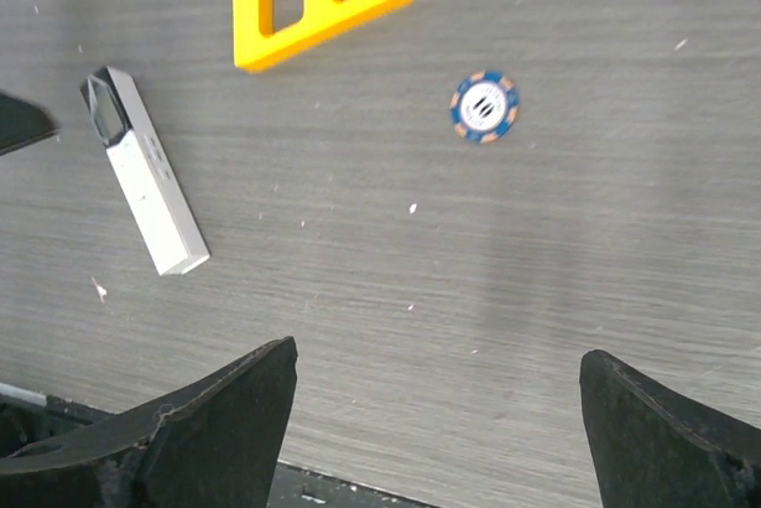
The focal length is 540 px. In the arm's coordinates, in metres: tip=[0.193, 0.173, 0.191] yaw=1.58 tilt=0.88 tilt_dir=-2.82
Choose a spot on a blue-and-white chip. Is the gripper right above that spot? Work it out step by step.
Blue-and-white chip: pixel (484, 102)
Where the gripper would land: (545, 311)
Offset right in the image ≈ -0.036 m
Offset up in the image ≈ 0.122 m
Image right, in the arm's axes = (cos(yaw), sin(yaw)) = (cos(1.58), sin(1.58)) = (-0.009, 1.000)
Image up, in the arm's axes = (-sin(yaw), cos(yaw)) = (-1.000, -0.009)
Move = offset right * image right + offset up * image up = -0.036 * (-0.009, 1.000) + 0.122 * (-1.000, -0.009) = (-0.122, -0.037) m
Target = tip + move = (0.193, 0.173) + (-0.122, -0.037) = (0.071, 0.136) m
Length of the move = sqrt((-0.122)^2 + (-0.037)^2) = 0.127 m
Lined up (within 0.02 m)? 0.127 >= 0.02, so no
